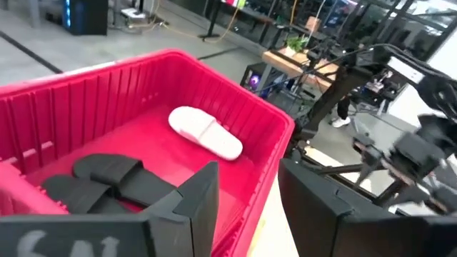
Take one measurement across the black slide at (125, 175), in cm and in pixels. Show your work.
Real span ~ 8.7 cm
Edges: (115, 195), (134, 158)
Apparent span = sqrt((134 - 115)**2 + (195 - 158)**2) = 42 px
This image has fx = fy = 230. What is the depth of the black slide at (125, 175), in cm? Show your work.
Depth = focal length * real span / apparent span = 230 * 8.7 / 42 = 47.6 cm
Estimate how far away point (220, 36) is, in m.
5.389
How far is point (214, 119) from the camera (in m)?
0.737
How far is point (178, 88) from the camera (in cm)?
78.3
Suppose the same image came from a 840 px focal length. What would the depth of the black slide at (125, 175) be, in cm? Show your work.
Depth = focal length * real span / apparent span = 840 * 8.7 / 42 = 174.0 cm
